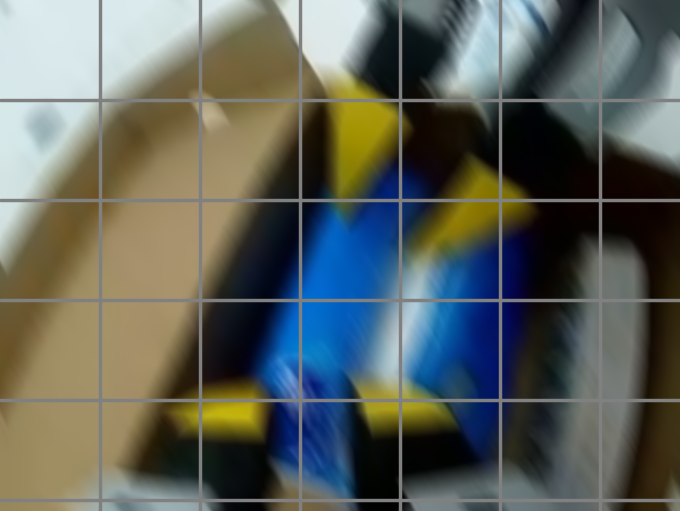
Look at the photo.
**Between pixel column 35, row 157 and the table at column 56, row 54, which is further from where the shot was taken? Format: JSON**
{"value": "table at column 56, row 54"}

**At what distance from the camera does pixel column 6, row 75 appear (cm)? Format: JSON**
{"value_cm": 34.5}

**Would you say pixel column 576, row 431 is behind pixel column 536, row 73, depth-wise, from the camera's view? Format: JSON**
{"value": true}

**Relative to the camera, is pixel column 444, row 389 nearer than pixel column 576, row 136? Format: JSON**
{"value": false}

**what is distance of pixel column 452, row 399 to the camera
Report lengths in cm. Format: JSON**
{"value_cm": 12.4}

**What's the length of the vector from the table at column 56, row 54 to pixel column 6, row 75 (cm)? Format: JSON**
{"value_cm": 9.4}

